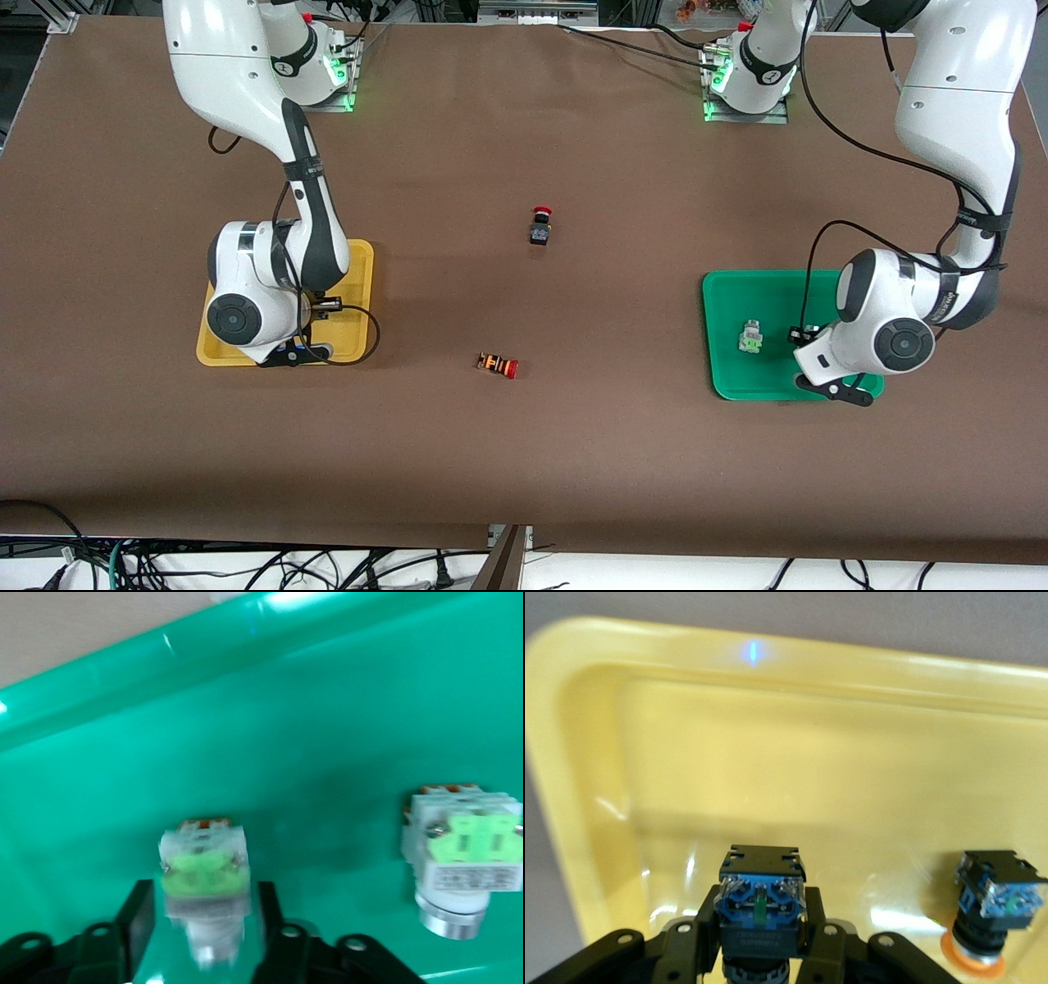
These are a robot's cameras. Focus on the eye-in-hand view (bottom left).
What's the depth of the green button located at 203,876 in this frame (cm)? 15.0 centimetres.
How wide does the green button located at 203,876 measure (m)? 0.037 metres.
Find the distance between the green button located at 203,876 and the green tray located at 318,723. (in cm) 8.2 centimetres.
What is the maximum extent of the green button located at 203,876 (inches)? 2.6 inches.
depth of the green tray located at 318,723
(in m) 0.160 metres.
